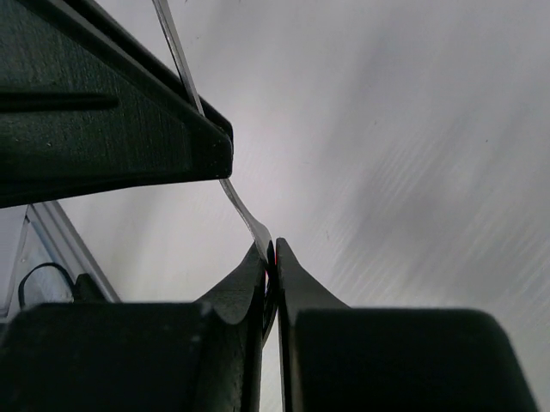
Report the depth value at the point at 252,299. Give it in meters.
0.084 metres
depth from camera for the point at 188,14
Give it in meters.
0.302 metres
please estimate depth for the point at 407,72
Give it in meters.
0.189 metres
